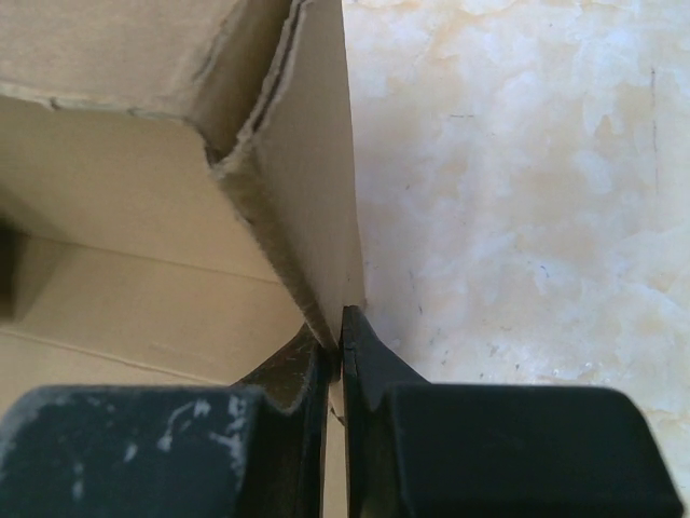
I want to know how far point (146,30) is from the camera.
6.2 centimeters

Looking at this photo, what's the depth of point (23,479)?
2.9 centimeters

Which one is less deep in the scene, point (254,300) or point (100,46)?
point (100,46)

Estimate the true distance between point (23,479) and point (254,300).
20.8 centimeters

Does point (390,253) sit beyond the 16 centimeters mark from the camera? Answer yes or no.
yes

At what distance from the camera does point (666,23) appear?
21.7 centimeters

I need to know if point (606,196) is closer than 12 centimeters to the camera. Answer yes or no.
no

